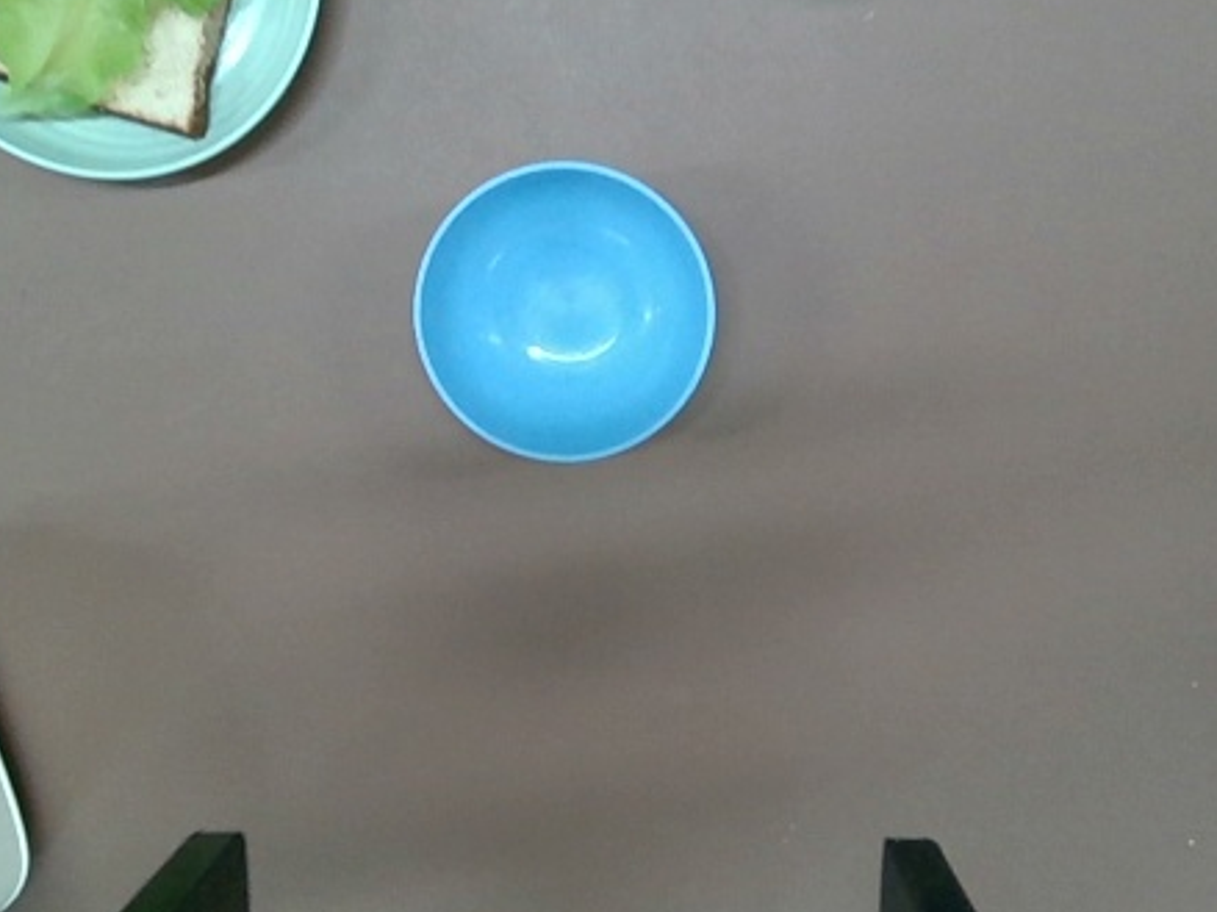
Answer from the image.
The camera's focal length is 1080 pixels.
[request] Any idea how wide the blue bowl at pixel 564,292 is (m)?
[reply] 0.133m
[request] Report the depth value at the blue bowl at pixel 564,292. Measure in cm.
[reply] 51.3cm
